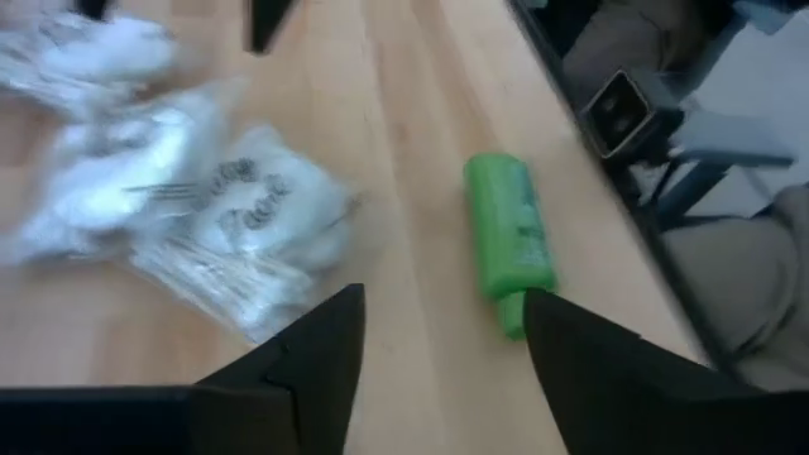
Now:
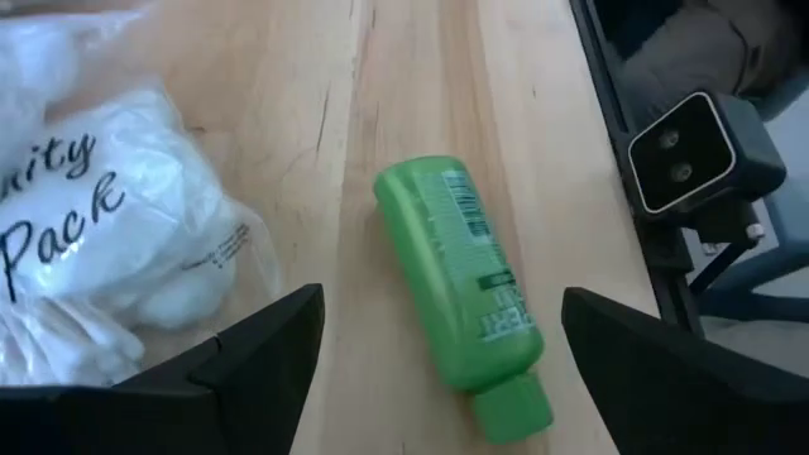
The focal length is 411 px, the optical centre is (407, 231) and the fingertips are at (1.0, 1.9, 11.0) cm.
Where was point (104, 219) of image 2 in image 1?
[279, 201]
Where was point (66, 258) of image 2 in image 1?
[264, 225]
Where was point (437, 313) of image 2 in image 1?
[490, 250]
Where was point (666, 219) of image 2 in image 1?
[618, 159]
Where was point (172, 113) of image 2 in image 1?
[281, 137]
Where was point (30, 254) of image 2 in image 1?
[241, 227]
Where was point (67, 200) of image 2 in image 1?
[250, 194]
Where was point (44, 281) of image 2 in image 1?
[256, 240]
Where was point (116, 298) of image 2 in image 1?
[289, 252]
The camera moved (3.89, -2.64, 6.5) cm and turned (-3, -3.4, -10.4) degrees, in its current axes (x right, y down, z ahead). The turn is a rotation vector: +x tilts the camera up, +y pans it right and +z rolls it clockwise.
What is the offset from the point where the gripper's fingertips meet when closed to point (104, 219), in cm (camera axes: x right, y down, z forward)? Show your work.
Match in image 1: (279, 201)
Lens distortion: small
With the camera's turn undone = (279, 201) rotated by (3, 3.4, 10.4) degrees = (314, 160)
Parallax in x = 314 - 104 = 210 px
Pixels from centre = 314 - 407 = -93 px
Depth = (focal length × move right - pixels from centre × move ahead) / parallax = (411 × 3.89 - (-93) × 6.5) / 210 = (1598.79 - (-604.5)) / 210 = 2203.29 / 210 = 10.5 cm
Right of the camera ≈ -7.9 cm
Down from the camera ≈ -0.3 cm
From the fingertips = (right, down, depth) - fingertips = (-7.9, -0.3, 10.5) - (1.0, 1.9, 11.0) = (-8.9, -2.2, -0.5) cm
Is that point where the fingertips would close? no
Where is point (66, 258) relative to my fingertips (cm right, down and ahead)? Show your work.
Match in image 1: (264, 225)
Lens distortion: small
With the camera's turn undone = (264, 225) rotated by (3, 3.4, 10.4) degrees = (296, 181)
Parallax in x = 296 - 66 = 230 px
Pixels from centre = 296 - 407 = -111 px
Depth = (focal length × move right - pixels from centre × move ahead) / parallax = (411 × 3.89 - (-111) × 6.5) / 230 = (1598.79 - (-721.5)) / 230 = 2320.29 / 230 = 10.1 cm
Right of the camera = (x - centre x) × depth / focal length = (66 - 407) × 10.1 / 411 = -8.4 cm
Down from the camera = (y - centre y) × depth / focal length = (258 - 231) × 10.1 / 411 = 0.7 cm
From the fingertips = (right, down, depth) - fingertips = (-8.4, 0.7, 10.1) - (1.0, 1.9, 11.0) = (-9.4, -1.2, -0.9) cm
Is that point where the fingertips would close? no
